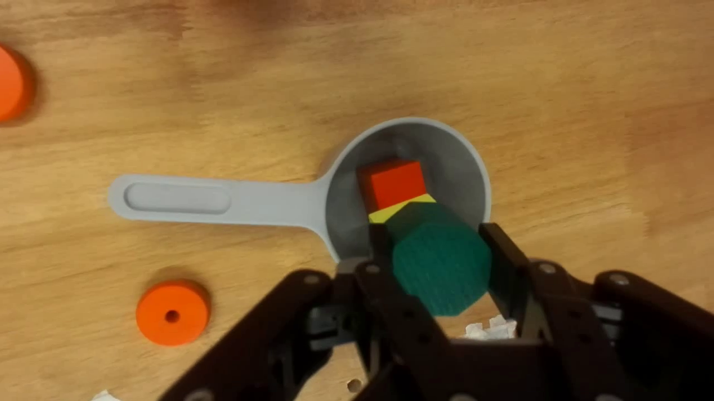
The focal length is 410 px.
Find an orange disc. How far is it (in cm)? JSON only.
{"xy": [172, 303], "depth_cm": 21.9}
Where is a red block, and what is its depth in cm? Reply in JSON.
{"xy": [397, 183], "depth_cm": 21.4}
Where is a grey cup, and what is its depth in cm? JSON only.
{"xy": [456, 172], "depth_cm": 21.6}
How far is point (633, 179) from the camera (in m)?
0.300
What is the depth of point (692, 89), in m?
0.300
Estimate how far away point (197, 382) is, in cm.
8.2
